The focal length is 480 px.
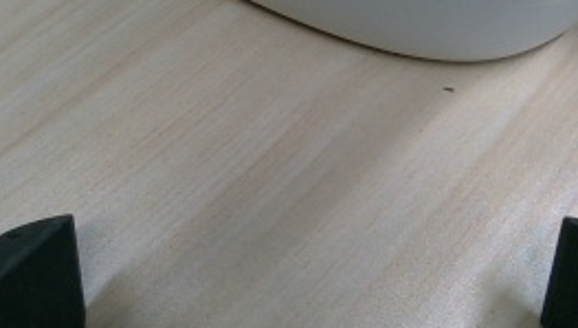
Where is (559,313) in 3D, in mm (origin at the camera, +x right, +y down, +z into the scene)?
(47, 26, 83)

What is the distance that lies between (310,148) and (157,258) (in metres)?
0.04

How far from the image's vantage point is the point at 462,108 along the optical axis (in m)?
0.13

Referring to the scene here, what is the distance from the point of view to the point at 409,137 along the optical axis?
0.12m

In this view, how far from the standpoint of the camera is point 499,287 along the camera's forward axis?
102mm

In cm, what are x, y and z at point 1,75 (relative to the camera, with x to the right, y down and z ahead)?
(-7.8, -2.4, 12.7)

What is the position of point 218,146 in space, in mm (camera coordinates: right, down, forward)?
(-17, -4, 118)

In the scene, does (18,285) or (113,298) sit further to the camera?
(113,298)

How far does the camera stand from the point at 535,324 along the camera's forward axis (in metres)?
0.10

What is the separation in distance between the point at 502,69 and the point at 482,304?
0.218 feet

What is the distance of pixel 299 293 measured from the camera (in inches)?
3.91

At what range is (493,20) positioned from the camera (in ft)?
0.39

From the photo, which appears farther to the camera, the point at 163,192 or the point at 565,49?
the point at 565,49

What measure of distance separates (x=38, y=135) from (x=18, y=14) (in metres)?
0.04

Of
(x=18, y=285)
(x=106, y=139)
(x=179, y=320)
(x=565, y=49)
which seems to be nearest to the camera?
(x=18, y=285)

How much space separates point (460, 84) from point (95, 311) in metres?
0.11

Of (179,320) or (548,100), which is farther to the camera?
(548,100)

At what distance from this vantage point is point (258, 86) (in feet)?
0.42

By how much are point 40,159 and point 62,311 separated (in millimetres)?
50

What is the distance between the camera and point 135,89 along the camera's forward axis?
12.6 centimetres

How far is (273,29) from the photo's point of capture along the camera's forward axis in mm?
138

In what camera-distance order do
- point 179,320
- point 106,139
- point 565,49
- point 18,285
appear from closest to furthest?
1. point 18,285
2. point 179,320
3. point 106,139
4. point 565,49

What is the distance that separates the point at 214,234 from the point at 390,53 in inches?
2.76
